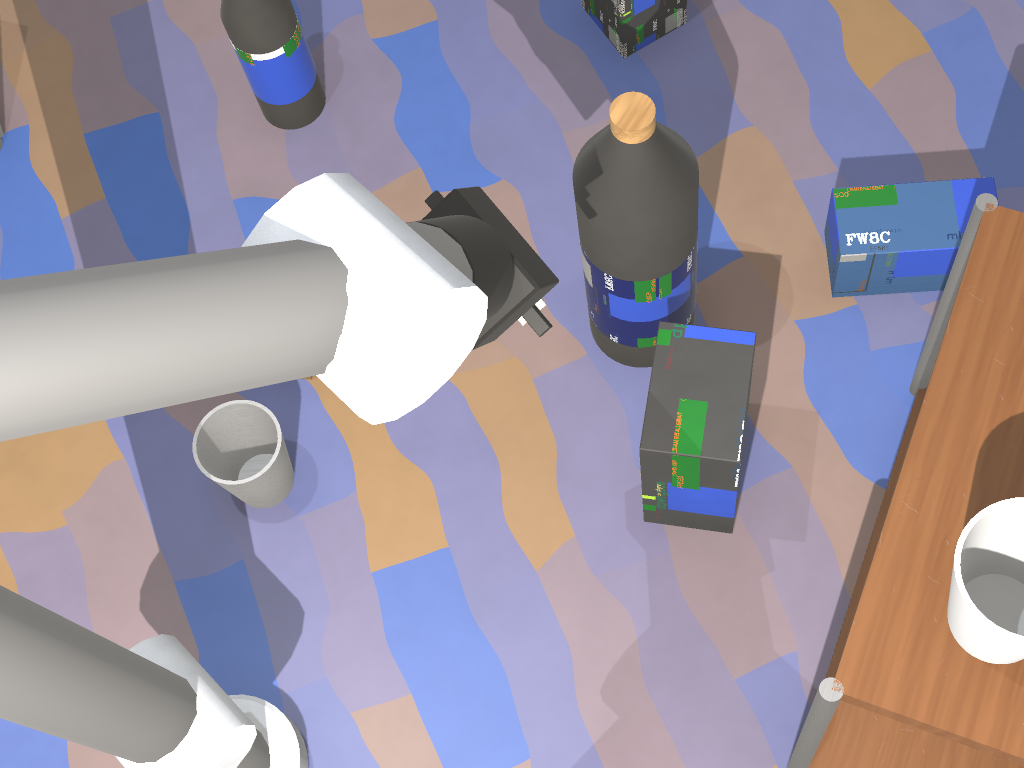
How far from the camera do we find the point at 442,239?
722 mm

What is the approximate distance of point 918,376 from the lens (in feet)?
3.895

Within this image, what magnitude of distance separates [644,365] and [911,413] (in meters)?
0.216

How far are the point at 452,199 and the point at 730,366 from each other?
0.336 metres

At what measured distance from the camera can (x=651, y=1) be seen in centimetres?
132.5

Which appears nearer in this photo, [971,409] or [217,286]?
[217,286]

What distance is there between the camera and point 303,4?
56.55 inches

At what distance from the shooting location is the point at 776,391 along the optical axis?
1.233 metres

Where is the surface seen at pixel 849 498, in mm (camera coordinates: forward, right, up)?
(1191, 265, -90)

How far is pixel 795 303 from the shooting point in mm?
1262

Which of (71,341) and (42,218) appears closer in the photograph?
(71,341)

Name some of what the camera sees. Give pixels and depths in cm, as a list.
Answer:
- bottle (637,229): 104.1 cm

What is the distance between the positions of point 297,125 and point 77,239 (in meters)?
0.221

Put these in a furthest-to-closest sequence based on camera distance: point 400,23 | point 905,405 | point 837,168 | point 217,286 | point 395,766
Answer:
point 400,23
point 837,168
point 905,405
point 395,766
point 217,286

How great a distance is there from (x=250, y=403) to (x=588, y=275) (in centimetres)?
28.0

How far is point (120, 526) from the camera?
1243mm

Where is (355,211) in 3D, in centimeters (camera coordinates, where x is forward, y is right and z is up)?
(65.7, -6.8, 7.5)

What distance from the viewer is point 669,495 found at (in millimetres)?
1132
